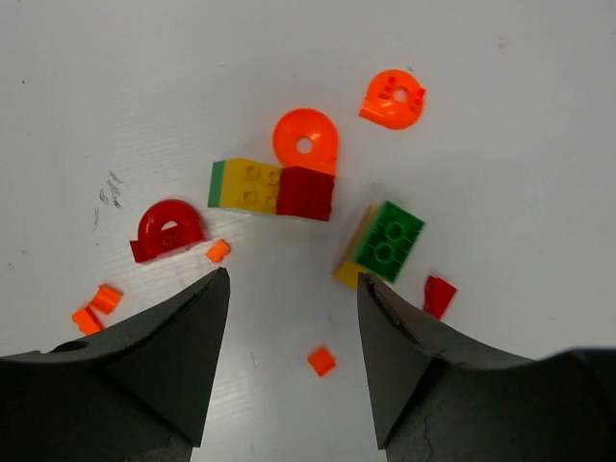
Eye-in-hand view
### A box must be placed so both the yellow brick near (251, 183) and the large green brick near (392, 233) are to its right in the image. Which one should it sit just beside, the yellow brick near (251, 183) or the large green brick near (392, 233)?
the yellow brick

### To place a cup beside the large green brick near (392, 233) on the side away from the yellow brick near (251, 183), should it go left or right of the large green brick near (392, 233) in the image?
right

